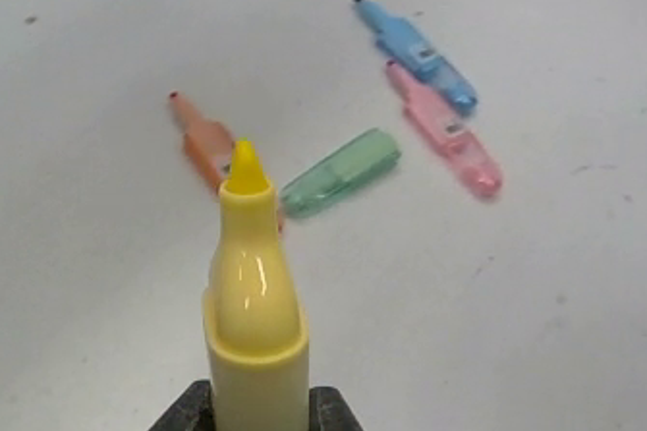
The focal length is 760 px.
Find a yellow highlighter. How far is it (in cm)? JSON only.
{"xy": [252, 310], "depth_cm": 10.1}
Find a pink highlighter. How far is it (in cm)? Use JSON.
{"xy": [427, 109], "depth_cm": 49.2}
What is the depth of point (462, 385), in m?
0.42
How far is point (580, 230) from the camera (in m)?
0.48
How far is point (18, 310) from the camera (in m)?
0.40
